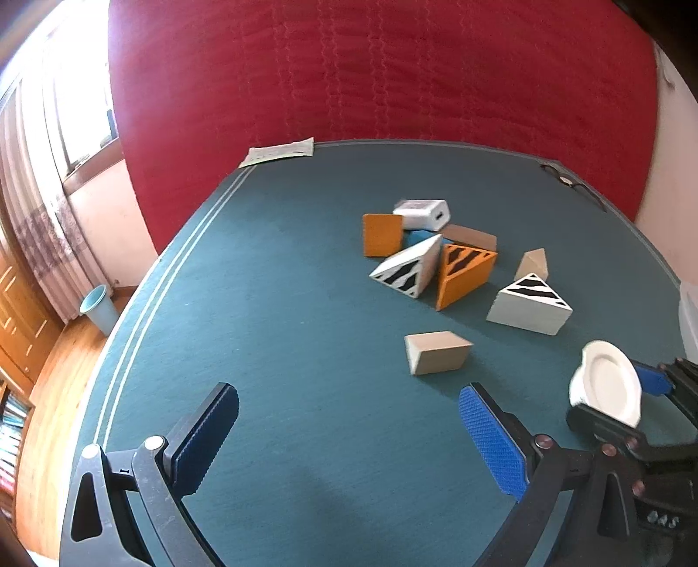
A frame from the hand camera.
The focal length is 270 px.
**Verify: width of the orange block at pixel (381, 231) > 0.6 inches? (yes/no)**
Yes

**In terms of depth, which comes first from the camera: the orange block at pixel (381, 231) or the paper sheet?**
The orange block

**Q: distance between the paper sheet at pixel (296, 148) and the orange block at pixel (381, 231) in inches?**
Approx. 15.4 inches

